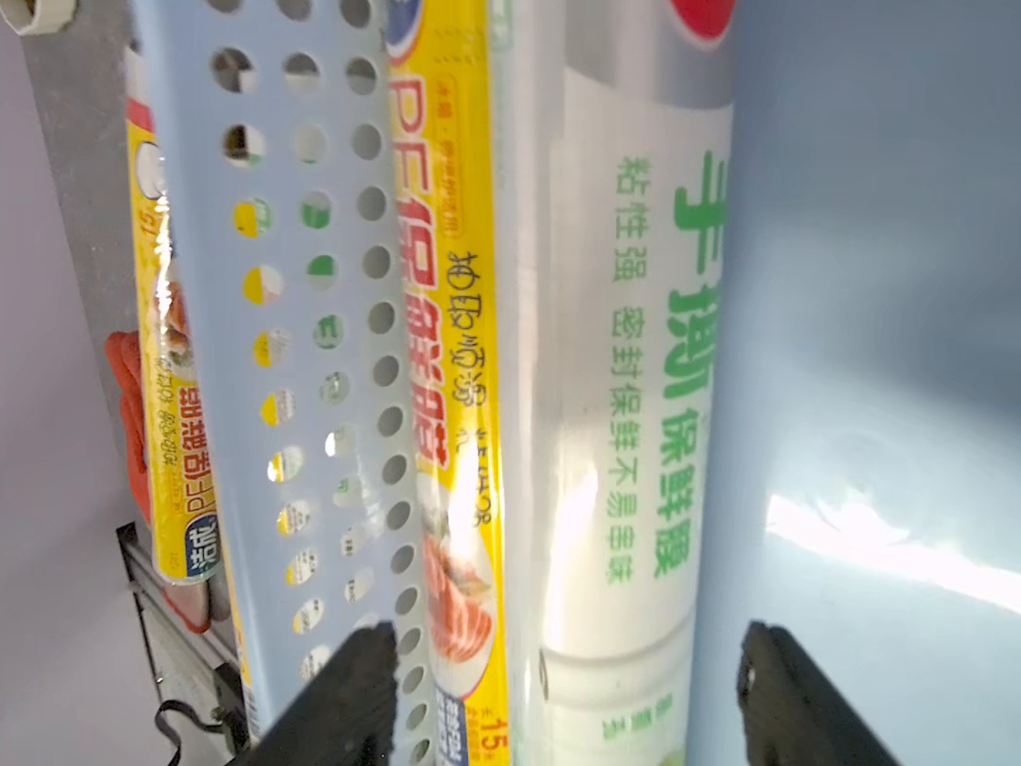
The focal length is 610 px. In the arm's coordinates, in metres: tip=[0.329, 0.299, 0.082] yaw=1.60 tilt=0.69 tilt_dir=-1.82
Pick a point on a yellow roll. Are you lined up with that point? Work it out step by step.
Yellow roll: pixel (450, 264)
Spot straight below the gripper: (684, 544)
Gap right in the picture ≈ -0.061 m
Gap up in the picture ≈ 0.047 m
Picture right, in the arm's axes = (cos(yaw), sin(yaw)) = (cos(1.60), sin(1.60)) = (-0.029, 1.000)
Picture up, in the arm's axes = (-sin(yaw), cos(yaw)) = (-1.000, -0.029)
Move = gap right * picture right + gap up * picture up = -0.061 * (-0.029, 1.000) + 0.047 * (-1.000, -0.029) = (-0.045, -0.062) m
Goal = tip + move = (0.329, 0.299) + (-0.045, -0.062) = (0.284, 0.237) m
Length of the move = sqrt((-0.045)^2 + (-0.062)^2) = 0.077 m
Lined up (within 0.02 m)? 0.077 >= 0.02, so no
